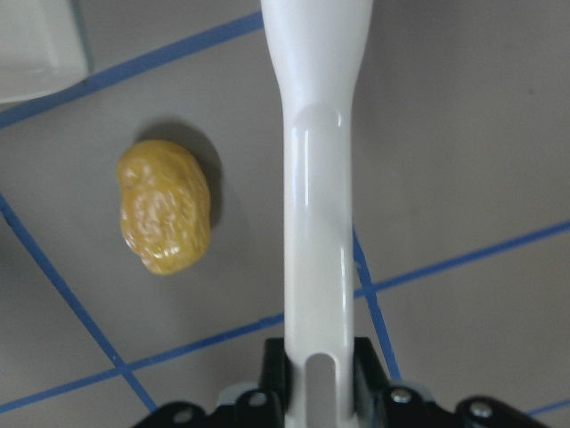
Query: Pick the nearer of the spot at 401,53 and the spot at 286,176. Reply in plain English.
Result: Closer: the spot at 286,176
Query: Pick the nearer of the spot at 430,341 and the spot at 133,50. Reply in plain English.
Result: Closer: the spot at 133,50
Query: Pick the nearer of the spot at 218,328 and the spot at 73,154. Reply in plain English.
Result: Closer: the spot at 73,154
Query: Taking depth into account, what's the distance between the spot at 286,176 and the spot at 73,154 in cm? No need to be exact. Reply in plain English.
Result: roughly 21 centimeters
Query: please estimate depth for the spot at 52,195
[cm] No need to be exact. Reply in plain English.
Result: Somewhere near 30 centimeters.
